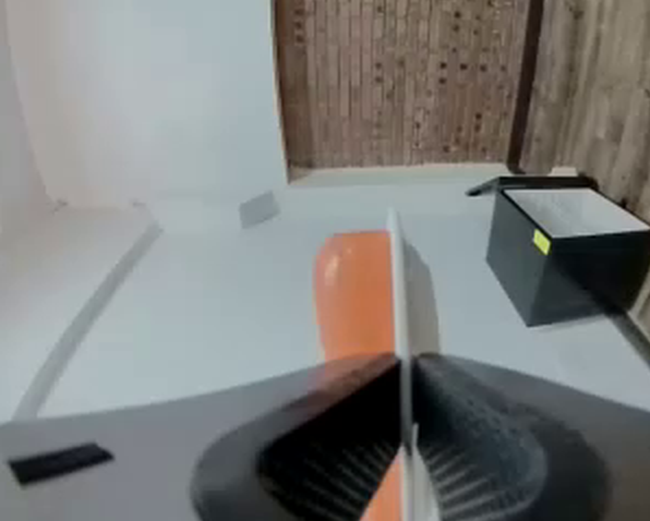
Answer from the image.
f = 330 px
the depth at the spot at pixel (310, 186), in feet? 5.7 ft.
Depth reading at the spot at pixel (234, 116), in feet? 5.1 ft.
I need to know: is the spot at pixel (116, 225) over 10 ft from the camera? No.
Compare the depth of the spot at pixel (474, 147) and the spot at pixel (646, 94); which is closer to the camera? The spot at pixel (646, 94).
